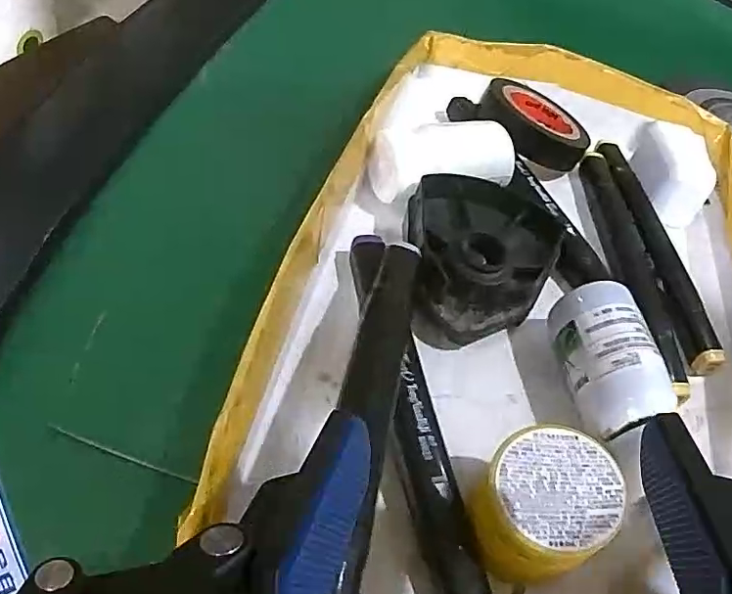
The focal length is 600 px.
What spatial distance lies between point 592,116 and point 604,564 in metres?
0.234

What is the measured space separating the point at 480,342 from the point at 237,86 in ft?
0.587

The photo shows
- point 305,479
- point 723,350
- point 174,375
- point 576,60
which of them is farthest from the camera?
point 576,60

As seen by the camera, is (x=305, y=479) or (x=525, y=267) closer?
(x=305, y=479)

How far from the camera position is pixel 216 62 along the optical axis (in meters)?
0.298

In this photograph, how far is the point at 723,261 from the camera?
9.90 inches

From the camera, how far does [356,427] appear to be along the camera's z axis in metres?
0.110

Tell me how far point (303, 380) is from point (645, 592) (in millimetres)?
127

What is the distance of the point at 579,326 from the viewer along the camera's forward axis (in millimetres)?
184

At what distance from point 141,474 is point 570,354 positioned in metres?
0.139

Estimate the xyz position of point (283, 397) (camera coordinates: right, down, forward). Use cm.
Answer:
(-2.6, 3.1, 18.4)

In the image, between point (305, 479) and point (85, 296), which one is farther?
point (85, 296)

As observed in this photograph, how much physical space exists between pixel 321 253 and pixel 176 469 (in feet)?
0.297

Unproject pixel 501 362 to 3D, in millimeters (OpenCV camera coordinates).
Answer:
(47, 23, 208)

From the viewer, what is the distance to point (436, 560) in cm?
15.0

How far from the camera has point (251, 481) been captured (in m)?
0.164

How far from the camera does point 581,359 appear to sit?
0.181 metres

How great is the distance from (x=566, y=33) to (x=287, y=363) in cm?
35.6

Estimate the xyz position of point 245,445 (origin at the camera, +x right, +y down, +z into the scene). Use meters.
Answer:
(-0.036, 0.042, 0.168)

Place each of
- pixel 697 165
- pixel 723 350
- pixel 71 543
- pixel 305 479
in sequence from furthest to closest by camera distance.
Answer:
pixel 697 165 > pixel 723 350 > pixel 71 543 > pixel 305 479

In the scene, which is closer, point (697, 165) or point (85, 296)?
point (85, 296)

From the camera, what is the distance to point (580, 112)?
301 millimetres

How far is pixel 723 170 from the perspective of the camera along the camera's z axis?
275 millimetres
